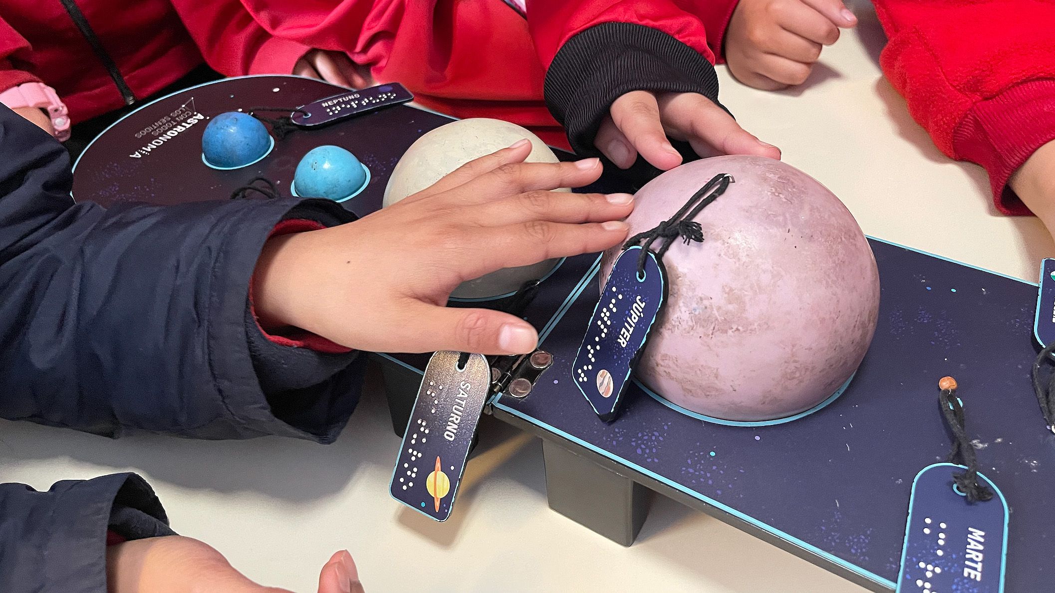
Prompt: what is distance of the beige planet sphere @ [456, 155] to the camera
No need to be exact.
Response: About 54 centimeters from the camera.

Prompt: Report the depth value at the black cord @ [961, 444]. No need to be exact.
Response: 44 centimeters, roughly.

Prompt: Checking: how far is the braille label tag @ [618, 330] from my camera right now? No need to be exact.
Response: Its depth is about 46 centimeters.

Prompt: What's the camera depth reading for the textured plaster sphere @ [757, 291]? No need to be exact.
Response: It's about 43 centimeters away.

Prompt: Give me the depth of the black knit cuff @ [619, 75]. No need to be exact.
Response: Its depth is about 60 centimeters.

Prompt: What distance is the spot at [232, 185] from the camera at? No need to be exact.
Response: That's 63 centimeters.

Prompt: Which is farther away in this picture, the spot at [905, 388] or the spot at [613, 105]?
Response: That would be the spot at [613, 105].

